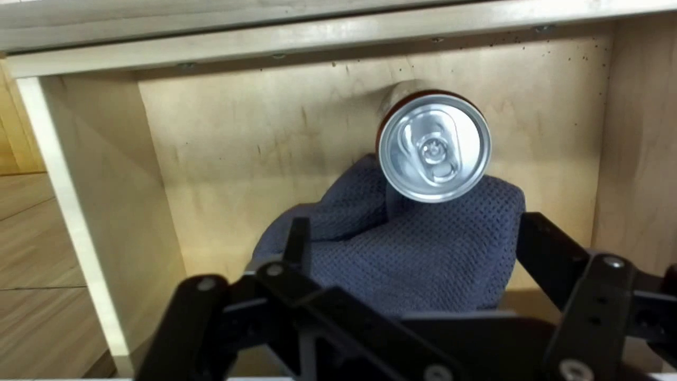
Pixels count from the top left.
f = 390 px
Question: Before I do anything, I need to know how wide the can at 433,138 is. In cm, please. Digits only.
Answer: 5.5

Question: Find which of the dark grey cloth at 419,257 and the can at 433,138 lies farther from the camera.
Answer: dark grey cloth

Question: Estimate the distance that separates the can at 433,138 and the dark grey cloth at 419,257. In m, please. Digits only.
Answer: 0.112

